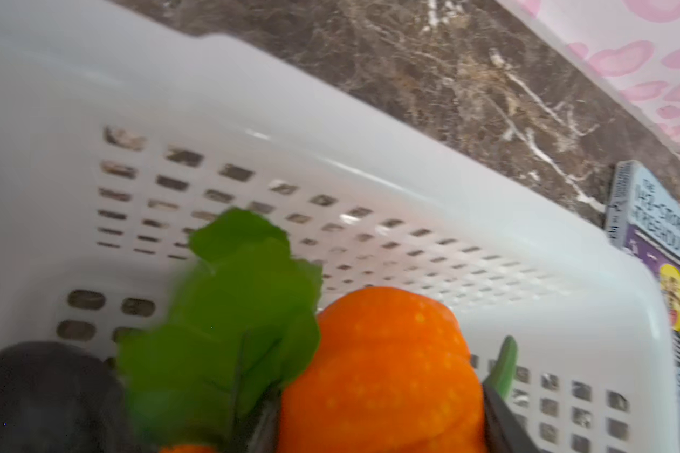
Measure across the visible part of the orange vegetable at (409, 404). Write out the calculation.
Actual size ≈ 4.6 cm
Edge pixels: (282, 404), (482, 404)
Size in the image = 482 − 282 = 200 px
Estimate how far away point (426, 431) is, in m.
0.07
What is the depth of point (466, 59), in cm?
26.5
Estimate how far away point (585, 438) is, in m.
0.15
